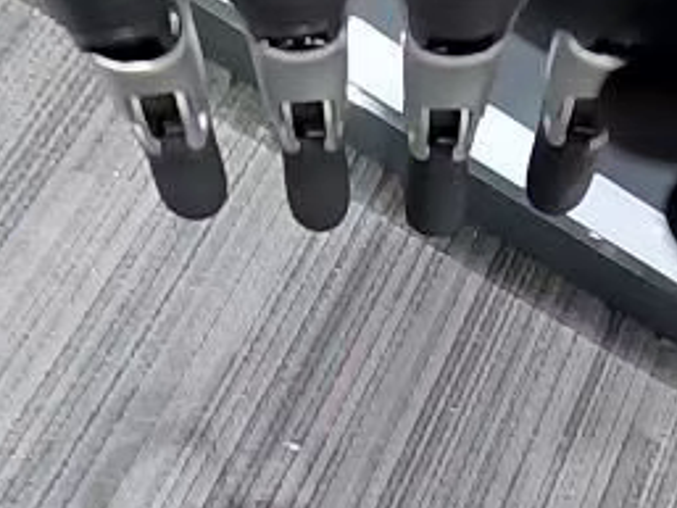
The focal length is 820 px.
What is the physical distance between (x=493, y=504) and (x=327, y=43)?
553 mm

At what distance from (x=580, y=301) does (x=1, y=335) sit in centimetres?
46.4

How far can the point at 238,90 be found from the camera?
28.19 inches

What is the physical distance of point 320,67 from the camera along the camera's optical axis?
16.1 cm

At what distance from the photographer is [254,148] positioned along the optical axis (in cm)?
70.3

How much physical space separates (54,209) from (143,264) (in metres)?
0.074

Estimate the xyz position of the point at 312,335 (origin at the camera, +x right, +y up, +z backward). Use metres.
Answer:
(-0.020, -0.065, -0.656)

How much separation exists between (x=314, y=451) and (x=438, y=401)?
0.111m

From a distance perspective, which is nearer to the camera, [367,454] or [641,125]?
[641,125]

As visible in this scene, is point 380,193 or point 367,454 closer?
point 367,454

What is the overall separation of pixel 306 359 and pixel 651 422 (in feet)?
1.020

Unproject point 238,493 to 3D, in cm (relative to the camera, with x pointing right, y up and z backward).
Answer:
(-7.4, -17.8, -60.2)

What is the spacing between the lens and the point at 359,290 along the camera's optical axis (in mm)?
678

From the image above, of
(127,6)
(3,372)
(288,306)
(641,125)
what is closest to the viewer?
(641,125)

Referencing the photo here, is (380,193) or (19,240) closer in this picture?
(19,240)

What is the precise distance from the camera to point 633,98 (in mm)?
64

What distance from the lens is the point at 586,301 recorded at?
2.358 ft

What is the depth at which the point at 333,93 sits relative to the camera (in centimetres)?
17.0

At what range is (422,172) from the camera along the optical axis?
171 millimetres

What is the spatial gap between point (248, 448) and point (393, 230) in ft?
0.723

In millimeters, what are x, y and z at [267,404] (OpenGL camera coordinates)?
(-54, -116, -630)

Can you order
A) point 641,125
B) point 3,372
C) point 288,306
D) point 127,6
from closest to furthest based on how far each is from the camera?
point 641,125, point 127,6, point 3,372, point 288,306

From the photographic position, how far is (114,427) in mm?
602
